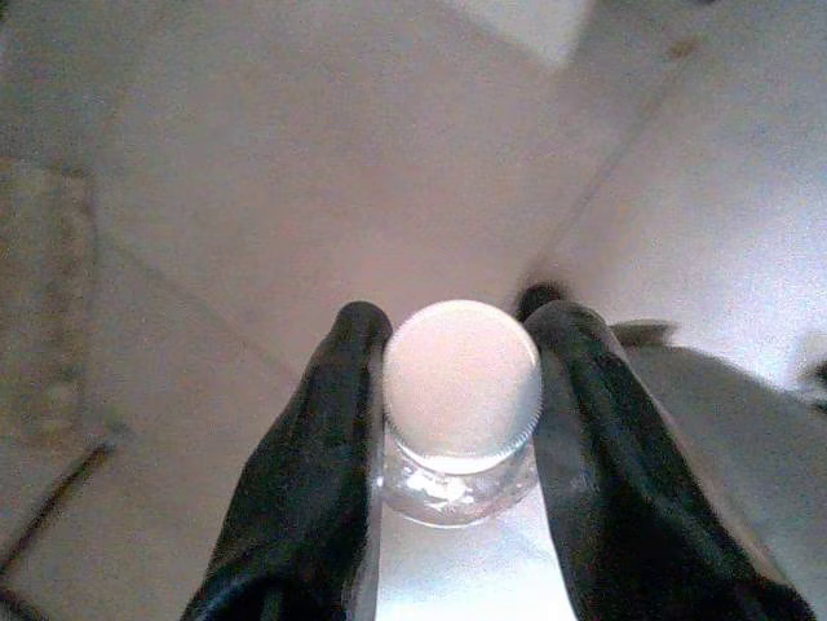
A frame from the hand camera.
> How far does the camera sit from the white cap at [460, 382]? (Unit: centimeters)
Approximately 8 cm
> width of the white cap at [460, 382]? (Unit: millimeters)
Approximately 26 mm
